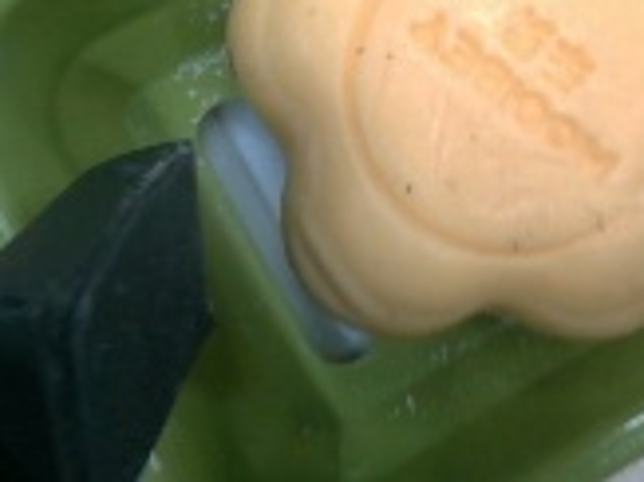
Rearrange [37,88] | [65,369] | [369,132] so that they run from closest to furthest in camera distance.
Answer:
[65,369] < [369,132] < [37,88]

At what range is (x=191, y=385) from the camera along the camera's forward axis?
11.3 centimetres

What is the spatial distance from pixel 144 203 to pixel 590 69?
0.047 metres

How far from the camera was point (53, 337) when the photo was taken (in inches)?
2.64

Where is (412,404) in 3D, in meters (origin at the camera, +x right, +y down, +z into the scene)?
(0.013, 0.023, 0.125)

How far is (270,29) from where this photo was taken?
0.091 metres

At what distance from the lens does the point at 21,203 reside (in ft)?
0.344

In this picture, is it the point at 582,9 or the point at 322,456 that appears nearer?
the point at 582,9

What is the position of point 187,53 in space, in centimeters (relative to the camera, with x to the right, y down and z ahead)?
(-1.8, -2.6, 12.2)

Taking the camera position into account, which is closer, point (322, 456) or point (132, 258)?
point (132, 258)

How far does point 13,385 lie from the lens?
2.68 inches

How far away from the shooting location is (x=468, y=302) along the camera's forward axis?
0.093 m

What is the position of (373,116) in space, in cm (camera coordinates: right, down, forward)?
(0.5, -1.3, 8.8)

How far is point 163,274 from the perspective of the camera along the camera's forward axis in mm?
86

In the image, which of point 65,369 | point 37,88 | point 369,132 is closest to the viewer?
point 65,369

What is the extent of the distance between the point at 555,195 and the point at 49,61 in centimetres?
6.5

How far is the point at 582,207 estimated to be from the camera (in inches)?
3.46

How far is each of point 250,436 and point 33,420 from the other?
54mm

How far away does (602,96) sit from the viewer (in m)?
0.086

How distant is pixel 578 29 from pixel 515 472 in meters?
0.052

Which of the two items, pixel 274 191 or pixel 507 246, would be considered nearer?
pixel 507 246
